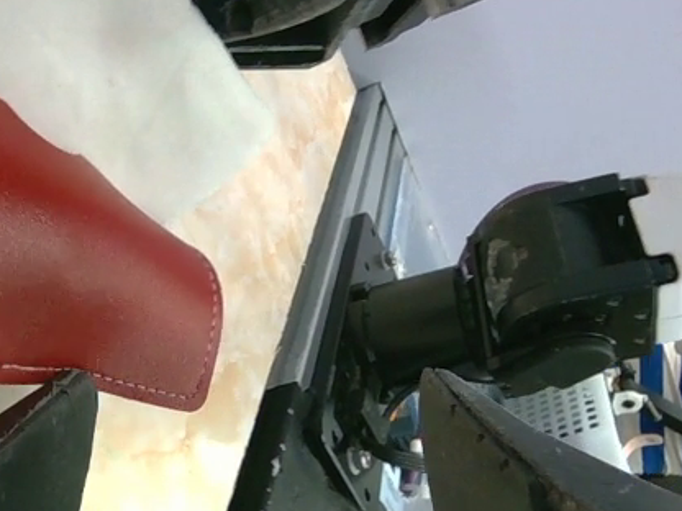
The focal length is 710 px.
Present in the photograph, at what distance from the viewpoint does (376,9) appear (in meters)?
0.164

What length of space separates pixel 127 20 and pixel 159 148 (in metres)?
0.033

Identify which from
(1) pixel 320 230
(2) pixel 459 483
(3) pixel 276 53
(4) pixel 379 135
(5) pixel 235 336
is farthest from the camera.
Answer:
(4) pixel 379 135

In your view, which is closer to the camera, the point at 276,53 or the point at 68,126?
the point at 68,126

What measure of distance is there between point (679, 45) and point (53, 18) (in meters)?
0.576

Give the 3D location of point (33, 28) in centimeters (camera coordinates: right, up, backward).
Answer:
(-6.0, 4.5, -13.5)

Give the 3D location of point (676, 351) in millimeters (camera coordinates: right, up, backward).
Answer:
(649, -190, -1463)

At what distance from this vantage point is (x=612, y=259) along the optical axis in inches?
12.84

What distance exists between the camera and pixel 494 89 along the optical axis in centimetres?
64.2

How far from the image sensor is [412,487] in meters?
0.418

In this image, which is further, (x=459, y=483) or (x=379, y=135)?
(x=379, y=135)

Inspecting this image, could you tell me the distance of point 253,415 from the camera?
27.7cm

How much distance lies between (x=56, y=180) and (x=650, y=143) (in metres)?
0.606

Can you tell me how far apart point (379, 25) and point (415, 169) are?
0.492 metres

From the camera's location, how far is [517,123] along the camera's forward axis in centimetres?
65.7

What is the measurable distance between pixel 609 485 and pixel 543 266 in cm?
25.0

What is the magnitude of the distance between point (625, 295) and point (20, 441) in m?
0.276

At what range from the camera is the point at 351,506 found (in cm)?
32.8

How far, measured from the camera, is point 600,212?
341mm

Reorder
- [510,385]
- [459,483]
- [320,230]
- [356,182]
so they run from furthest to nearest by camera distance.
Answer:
1. [356,182]
2. [320,230]
3. [510,385]
4. [459,483]

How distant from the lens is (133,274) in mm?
151

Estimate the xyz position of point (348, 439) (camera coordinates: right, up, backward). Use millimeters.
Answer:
(3, -87, -334)

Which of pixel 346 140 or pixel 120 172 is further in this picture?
pixel 346 140
